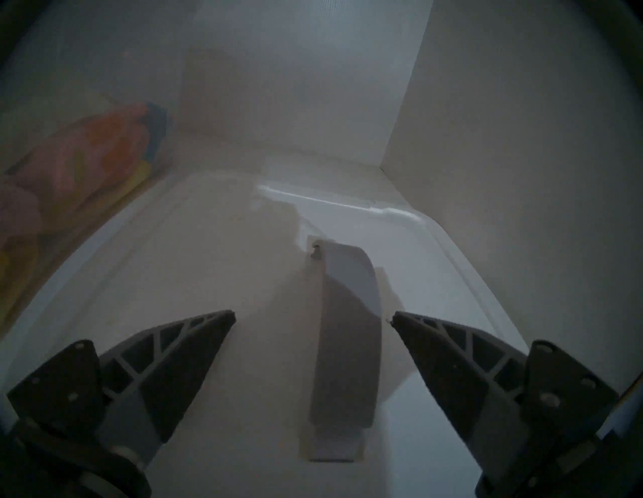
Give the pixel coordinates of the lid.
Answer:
(194, 278)

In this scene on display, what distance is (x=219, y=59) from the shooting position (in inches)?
15.48

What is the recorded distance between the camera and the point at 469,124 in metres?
0.26

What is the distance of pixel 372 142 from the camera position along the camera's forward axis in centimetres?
49.7

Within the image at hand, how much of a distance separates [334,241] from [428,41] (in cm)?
41.9

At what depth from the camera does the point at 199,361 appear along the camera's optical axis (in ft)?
0.27

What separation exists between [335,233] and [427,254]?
9.3 cm

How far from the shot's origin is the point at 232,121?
461mm

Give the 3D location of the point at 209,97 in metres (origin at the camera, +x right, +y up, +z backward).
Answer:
(-0.208, 0.284, -0.431)

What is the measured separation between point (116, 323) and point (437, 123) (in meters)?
0.41

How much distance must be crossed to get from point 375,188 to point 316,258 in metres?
0.26

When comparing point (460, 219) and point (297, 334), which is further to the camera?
point (460, 219)

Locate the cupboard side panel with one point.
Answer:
(522, 139)

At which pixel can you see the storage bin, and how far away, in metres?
[221,281], 0.148 metres

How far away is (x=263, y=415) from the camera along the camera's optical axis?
0.09 metres

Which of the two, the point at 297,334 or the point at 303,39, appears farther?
the point at 303,39

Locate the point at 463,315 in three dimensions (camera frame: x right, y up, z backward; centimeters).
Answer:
(10.9, -5.2, -17.2)

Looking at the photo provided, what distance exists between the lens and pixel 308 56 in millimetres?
400

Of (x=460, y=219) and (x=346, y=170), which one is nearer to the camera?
(x=460, y=219)

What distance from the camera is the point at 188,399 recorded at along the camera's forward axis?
74 mm
